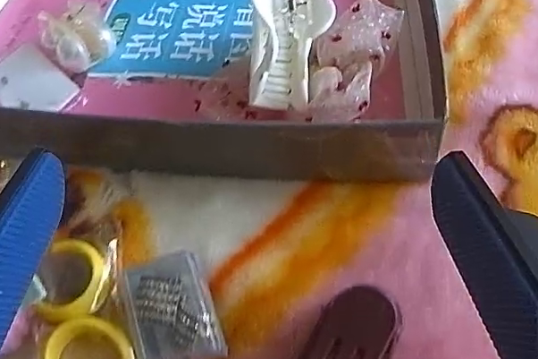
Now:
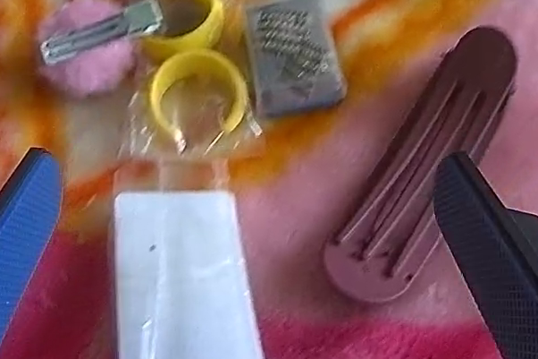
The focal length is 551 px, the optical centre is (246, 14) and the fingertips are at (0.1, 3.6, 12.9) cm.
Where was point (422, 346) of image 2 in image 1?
out of view
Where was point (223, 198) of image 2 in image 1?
out of view
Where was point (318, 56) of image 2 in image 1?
[195, 324]
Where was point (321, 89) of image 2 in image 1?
[202, 353]
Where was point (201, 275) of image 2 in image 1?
out of view
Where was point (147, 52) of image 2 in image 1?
[41, 315]
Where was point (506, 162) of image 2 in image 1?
out of view
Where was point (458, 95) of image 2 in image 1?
[337, 352]
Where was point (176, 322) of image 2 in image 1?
out of view
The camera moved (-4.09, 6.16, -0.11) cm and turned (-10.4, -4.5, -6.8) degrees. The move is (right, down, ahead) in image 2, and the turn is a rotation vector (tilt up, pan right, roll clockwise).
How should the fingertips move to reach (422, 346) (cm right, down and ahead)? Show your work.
In image 1: out of view, so can't triangulate
Depth by eye ≈ 12.7 cm
Right of the camera ≈ 4.9 cm
Down from the camera ≈ 9.2 cm
Offset = (right, down, depth) − fingertips = (4.9, 9.2, 12.7) − (0.1, 3.6, 12.9) = (4.8, 5.6, -0.2) cm
Would the fingertips close on that exact spot? no
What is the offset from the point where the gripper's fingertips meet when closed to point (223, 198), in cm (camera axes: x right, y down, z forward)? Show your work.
In image 1: out of view, so can't triangulate
Depth by eye ≈ 17.1 cm
Right of the camera ≈ -0.7 cm
Down from the camera ≈ 5.9 cm
Offset = (right, down, depth) − fingertips = (-0.7, 5.9, 17.1) − (0.1, 3.6, 12.9) = (-0.8, 2.3, 4.2) cm
Would the fingertips close on that exact spot? no
